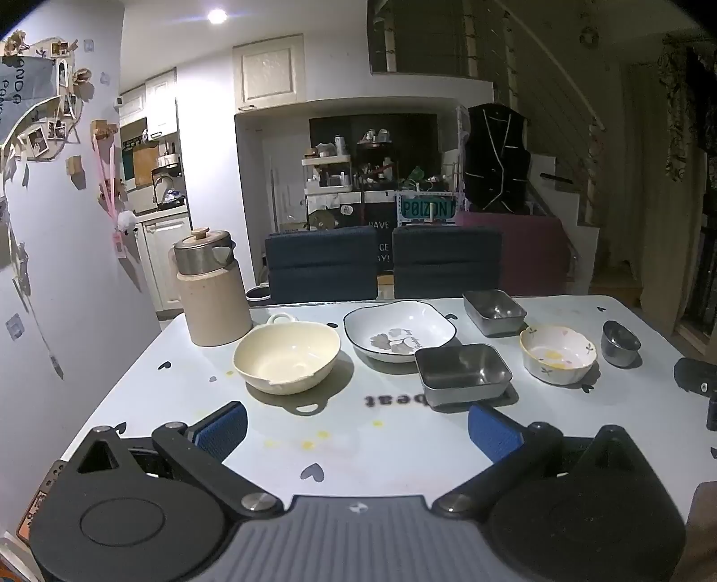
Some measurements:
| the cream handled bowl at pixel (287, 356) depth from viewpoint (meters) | 0.61 |
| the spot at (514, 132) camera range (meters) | 1.74 |
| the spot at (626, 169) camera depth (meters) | 1.89 |
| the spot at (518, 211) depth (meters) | 1.99 |
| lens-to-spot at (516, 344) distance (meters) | 0.61 |
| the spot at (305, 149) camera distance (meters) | 2.32 |
